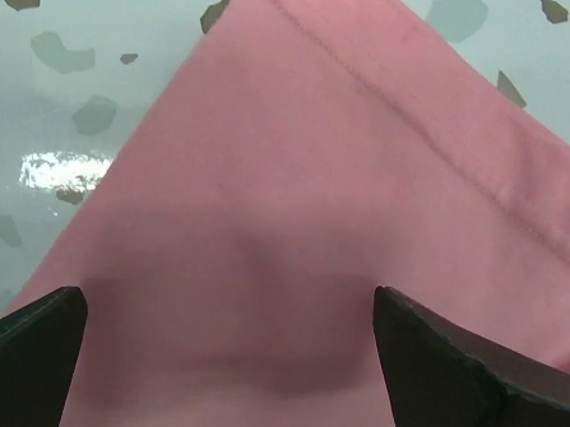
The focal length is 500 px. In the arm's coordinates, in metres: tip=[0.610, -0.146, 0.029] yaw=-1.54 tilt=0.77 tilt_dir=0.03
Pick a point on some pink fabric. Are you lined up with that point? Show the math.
Pink fabric: pixel (324, 158)
Going straight down, the gripper lands at: (228, 290)
Offset right in the image ≈ 0.029 m
Offset up in the image ≈ 0.041 m
Image right, in the arm's axes = (cos(yaw), sin(yaw)) = (cos(-1.54), sin(-1.54)) = (0.031, -1.000)
Image up, in the arm's axes = (-sin(yaw), cos(yaw)) = (1.000, 0.031)
Move = offset right × image right + offset up × image up = 0.029 × (0.031, -1.000) + 0.041 × (1.000, 0.031) = (0.042, -0.028) m
Target = tip + move = (0.610, -0.146) + (0.042, -0.028) = (0.652, -0.174) m
Length of the move = √(0.042² + (-0.028)²) = 0.050 m
Lined up (within 0.02 m)? 0.050 ≥ 0.02, so no
